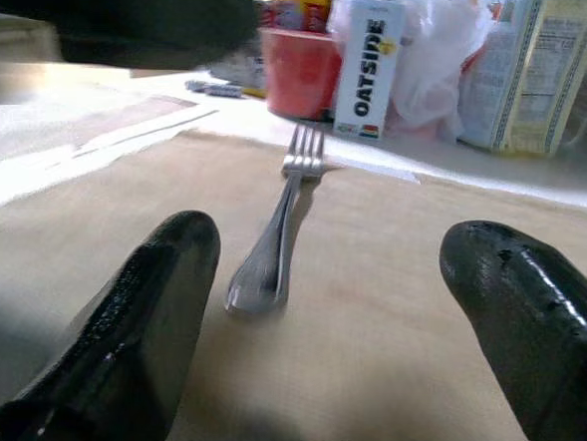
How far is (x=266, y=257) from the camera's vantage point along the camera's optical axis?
0.164m

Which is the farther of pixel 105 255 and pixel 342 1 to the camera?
pixel 342 1

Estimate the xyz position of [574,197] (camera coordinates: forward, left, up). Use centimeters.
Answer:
(27.8, -19.9, 1.7)

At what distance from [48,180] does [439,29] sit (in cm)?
30.4

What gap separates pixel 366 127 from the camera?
0.374 meters

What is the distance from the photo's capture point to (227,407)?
10.2cm

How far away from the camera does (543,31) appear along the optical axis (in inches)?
12.80

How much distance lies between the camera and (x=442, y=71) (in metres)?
0.340

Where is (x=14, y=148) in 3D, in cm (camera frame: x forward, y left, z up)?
(25.4, 17.6, 4.6)

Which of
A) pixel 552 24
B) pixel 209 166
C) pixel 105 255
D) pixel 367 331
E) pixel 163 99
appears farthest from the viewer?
pixel 163 99

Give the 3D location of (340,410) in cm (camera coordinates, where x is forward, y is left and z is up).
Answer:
(10.3, -1.2, -4.8)

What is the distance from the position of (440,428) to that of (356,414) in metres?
0.021

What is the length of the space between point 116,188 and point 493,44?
330 millimetres

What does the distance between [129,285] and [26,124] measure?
30.1cm

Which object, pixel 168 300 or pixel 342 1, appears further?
pixel 342 1

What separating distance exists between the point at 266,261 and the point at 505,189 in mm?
209

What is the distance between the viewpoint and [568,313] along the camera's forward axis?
61mm

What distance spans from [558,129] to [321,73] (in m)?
0.229

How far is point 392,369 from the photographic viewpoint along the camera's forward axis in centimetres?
11.6

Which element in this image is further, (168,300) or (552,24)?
(552,24)

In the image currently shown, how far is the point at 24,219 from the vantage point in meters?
0.174

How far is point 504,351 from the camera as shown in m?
0.076

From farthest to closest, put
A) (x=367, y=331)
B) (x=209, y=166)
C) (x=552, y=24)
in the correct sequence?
(x=552, y=24) > (x=209, y=166) > (x=367, y=331)
